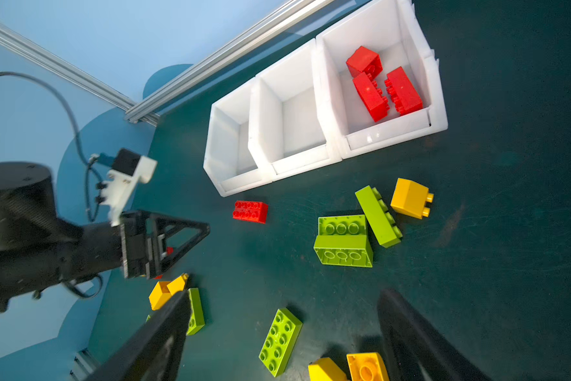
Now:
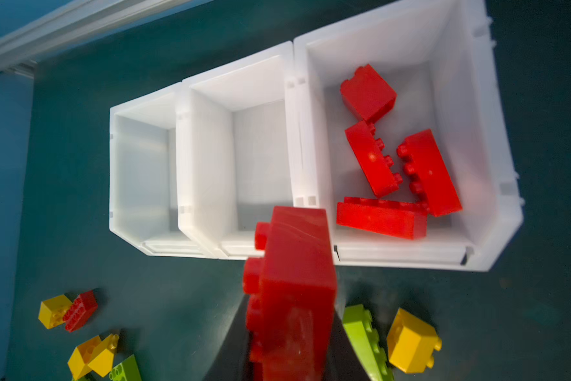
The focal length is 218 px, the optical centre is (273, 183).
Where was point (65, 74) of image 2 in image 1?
[177, 117]
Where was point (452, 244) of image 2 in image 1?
[418, 112]
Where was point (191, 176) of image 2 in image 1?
[257, 120]
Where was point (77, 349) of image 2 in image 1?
[158, 284]
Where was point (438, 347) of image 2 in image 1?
[430, 199]
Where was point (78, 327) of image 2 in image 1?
[159, 276]
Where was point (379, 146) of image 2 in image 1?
[371, 82]
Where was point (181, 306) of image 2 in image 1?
[239, 238]
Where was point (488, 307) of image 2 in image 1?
[467, 167]
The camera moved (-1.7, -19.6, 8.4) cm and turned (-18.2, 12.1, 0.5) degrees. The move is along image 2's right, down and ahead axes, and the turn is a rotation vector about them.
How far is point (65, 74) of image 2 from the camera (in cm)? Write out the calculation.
In image 1: (177, 117)
Lens distortion: small, but non-square pixels can throw off triangulation
Depth by eye ≈ 47.2 cm
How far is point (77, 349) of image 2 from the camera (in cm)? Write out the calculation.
In image 1: (158, 284)
Lens distortion: small, but non-square pixels can throw off triangulation
Depth by eye ≈ 34.7 cm
